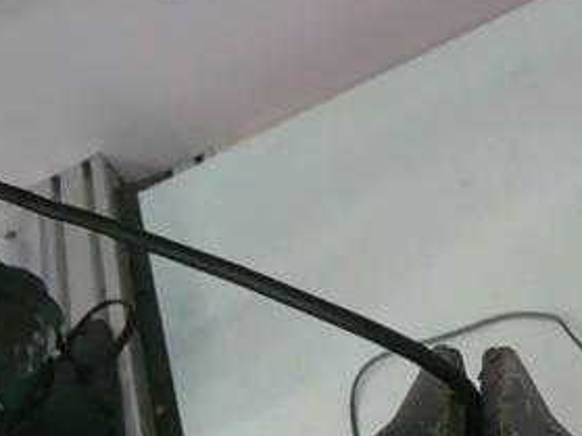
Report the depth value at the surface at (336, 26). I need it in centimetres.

The camera is 81.6 cm from the surface at (336, 26).

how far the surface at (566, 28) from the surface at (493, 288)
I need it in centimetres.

Around 26.6 cm.

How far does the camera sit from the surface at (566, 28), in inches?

The camera is 27.7 in from the surface at (566, 28).

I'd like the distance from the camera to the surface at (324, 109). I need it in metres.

Maybe 0.762 m.

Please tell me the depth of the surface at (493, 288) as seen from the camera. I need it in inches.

Around 21.8 in.

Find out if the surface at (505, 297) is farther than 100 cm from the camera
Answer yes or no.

No

